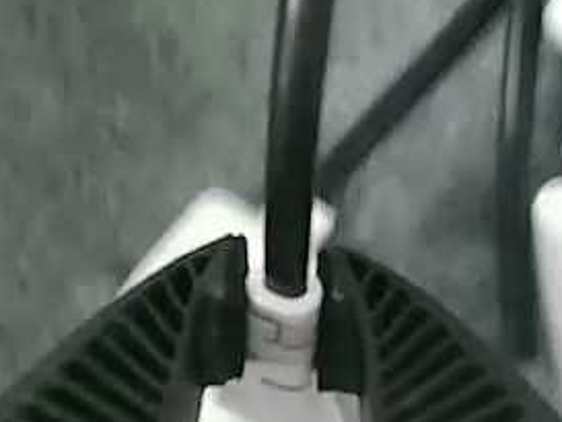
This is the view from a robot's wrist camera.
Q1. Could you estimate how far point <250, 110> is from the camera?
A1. 167 mm

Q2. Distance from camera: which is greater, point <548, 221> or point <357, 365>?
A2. point <548, 221>

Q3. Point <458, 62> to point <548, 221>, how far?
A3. 35 mm

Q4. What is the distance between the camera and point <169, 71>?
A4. 169 mm

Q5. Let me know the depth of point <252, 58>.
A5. 167 mm

